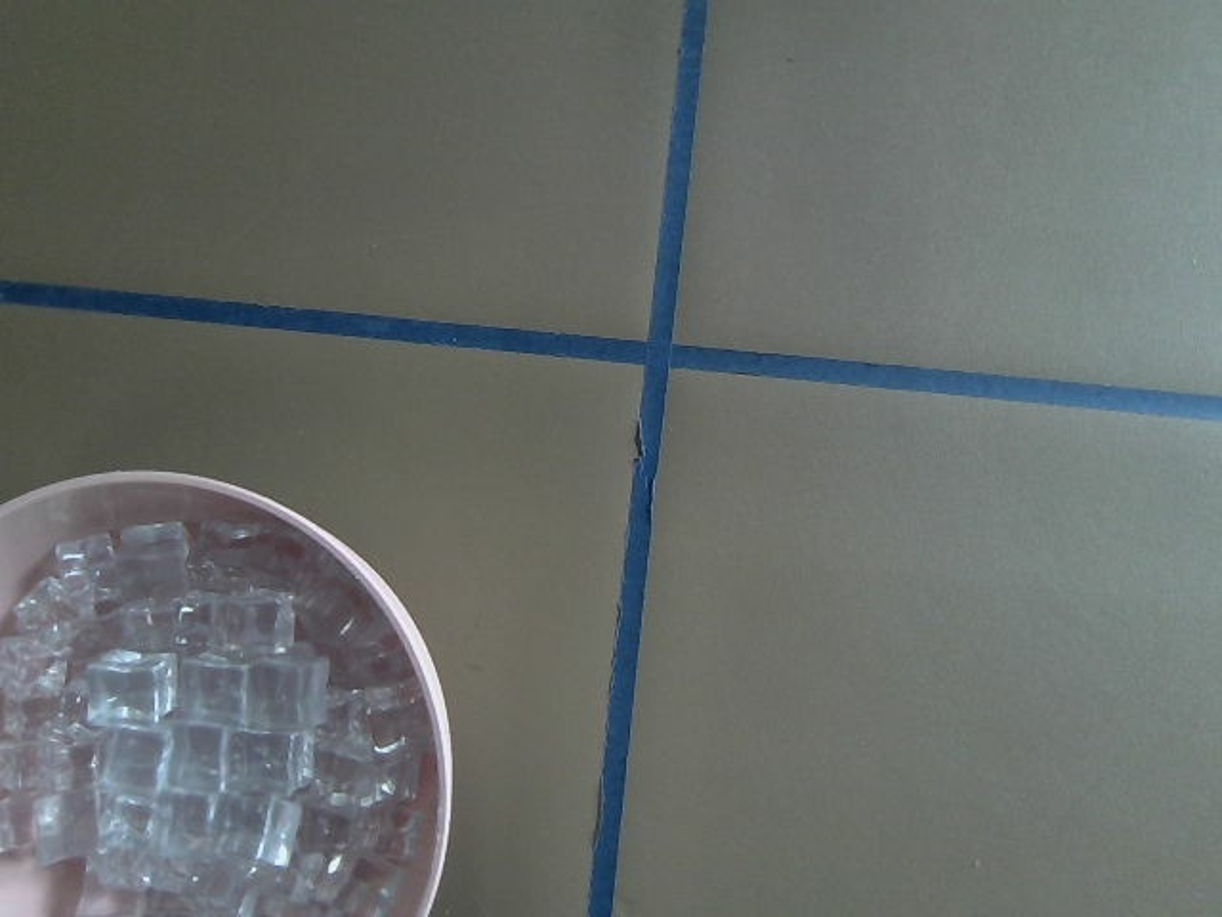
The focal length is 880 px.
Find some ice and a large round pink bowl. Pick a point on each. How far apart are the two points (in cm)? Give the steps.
Ice: at (134, 686), depth ≈ 31.6 cm
Large round pink bowl: at (79, 507), depth ≈ 30.2 cm
Difference in the image plane ≈ 6.6 cm
Depth difference = 31.6 - 30.2 = 1.4 cm
Distance = √(difference in the image plane² + depth difference²) = √(6.6² + 1.4²) = 6.7 cm
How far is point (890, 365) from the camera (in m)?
0.38
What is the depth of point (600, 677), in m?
0.37
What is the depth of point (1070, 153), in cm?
37.6
